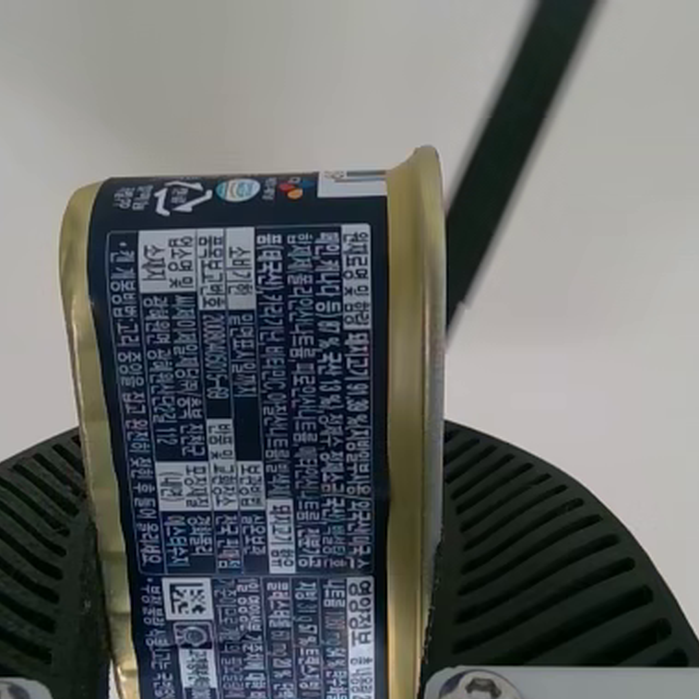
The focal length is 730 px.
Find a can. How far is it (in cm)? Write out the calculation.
Pixel: (255, 314)
Endpoints: (83, 449), (439, 449)
Size in pixels = 439 - 83 = 356 px
Physical size ~ 4.5 cm
Depth = focal length * physical size / size in pixels = 730 * 4.5 / 356 = 9.2 cm
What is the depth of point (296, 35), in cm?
21.7
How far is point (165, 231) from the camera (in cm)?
8.5
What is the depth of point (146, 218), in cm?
8.6
